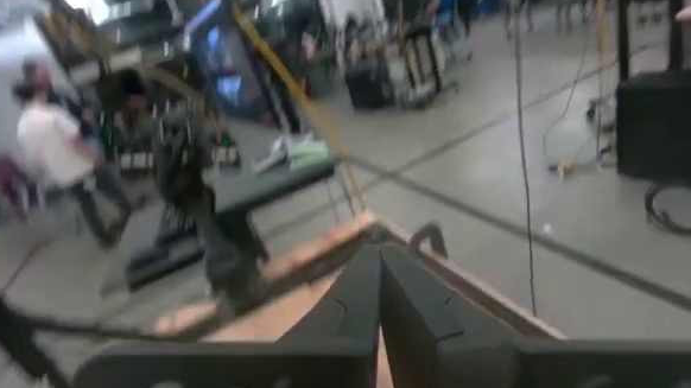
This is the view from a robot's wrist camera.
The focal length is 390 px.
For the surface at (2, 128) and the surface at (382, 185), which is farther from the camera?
Looks like the surface at (2, 128).

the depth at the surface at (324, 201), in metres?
Estimated at 3.34 m.

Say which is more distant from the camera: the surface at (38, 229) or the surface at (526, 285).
Looks like the surface at (38, 229).

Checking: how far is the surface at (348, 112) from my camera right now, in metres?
Around 5.89 m.

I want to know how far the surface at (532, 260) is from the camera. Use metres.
It's 1.96 m away.

